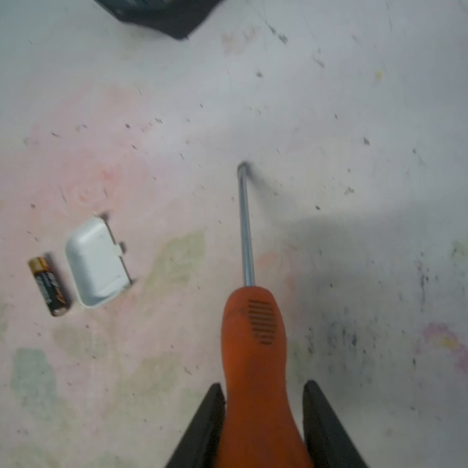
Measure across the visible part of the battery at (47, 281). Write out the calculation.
Real span ~ 4.5 cm
Edges: (35, 257), (63, 314)
Span in the image = sqrt((63 - 35)**2 + (314 - 257)**2) = 64 px
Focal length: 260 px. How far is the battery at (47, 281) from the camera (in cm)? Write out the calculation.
Depth = focal length * real span / span in the image = 260 * 4.5 / 64 = 18.3 cm
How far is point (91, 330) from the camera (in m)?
0.172
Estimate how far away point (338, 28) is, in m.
0.187
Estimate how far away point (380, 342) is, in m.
0.136
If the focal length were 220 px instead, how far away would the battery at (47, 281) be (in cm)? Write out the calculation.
Depth = focal length * real span / span in the image = 220 * 4.5 / 64 = 15.5 cm
